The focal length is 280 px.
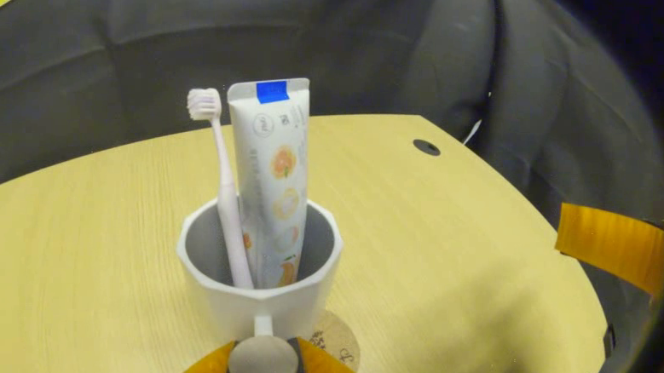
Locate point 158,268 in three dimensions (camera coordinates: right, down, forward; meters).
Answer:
(-0.152, 0.082, 0.193)

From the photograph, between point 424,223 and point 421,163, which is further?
point 421,163

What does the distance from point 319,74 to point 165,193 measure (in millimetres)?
423

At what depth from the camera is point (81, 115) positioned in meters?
0.329

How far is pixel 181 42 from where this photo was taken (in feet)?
1.192

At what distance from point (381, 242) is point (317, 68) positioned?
43.3cm

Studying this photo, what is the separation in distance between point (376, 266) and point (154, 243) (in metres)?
0.220

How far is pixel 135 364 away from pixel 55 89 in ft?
1.748

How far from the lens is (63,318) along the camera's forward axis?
0.379ft

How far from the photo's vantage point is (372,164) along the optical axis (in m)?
0.400

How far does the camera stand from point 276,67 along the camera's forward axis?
484 mm

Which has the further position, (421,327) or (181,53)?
(181,53)

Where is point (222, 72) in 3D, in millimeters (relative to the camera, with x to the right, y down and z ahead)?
(-185, -252, 440)

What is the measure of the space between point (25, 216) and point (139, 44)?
1.219ft

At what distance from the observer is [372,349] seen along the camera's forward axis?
0.595ft

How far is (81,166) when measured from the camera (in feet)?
0.896

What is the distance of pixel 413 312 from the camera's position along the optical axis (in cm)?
21.9

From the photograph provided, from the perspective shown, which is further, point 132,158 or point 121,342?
point 132,158

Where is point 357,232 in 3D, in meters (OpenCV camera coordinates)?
(0.028, 0.054, 0.283)

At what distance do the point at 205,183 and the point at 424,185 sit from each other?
0.305 meters

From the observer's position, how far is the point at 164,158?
321mm

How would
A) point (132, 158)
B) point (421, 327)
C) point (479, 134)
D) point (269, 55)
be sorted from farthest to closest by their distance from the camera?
point (479, 134) > point (269, 55) > point (132, 158) > point (421, 327)

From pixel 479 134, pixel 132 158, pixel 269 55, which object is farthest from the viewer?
pixel 479 134
